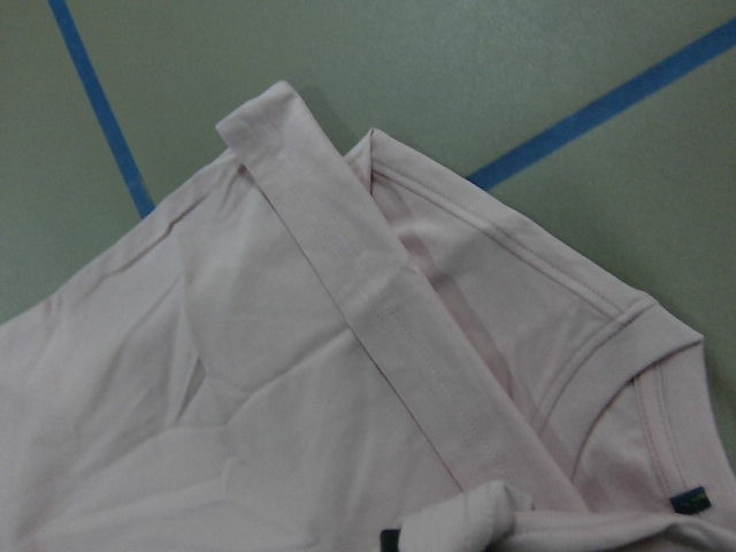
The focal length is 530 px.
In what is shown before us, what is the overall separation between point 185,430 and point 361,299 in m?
0.108

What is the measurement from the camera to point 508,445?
0.210 meters

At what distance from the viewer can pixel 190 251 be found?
0.874ft

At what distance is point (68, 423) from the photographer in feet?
0.903

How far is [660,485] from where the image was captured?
19.5 centimetres

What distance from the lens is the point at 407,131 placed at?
0.782ft

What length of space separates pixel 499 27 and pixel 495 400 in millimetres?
162

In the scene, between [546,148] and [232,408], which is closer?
[546,148]

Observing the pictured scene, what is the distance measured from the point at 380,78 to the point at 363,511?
19.1 cm

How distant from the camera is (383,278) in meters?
0.233

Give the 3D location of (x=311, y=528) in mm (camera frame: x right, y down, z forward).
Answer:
(-25, 110, 230)

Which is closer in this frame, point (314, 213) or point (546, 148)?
point (546, 148)

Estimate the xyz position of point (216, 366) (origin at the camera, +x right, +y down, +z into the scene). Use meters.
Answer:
(-0.073, 0.044, 0.255)

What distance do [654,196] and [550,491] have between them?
4.83 inches

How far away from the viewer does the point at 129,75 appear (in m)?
0.289

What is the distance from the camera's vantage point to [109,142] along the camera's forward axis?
0.945 feet

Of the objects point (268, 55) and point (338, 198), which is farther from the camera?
point (268, 55)

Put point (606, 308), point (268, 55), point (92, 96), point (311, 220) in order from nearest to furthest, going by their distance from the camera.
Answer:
1. point (606, 308)
2. point (311, 220)
3. point (268, 55)
4. point (92, 96)

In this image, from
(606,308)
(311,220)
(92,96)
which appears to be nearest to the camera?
(606,308)

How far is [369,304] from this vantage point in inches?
9.20

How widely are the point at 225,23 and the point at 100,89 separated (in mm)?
82

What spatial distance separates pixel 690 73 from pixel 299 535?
251 mm

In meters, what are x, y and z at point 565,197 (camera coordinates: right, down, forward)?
(0.081, -0.032, 0.219)
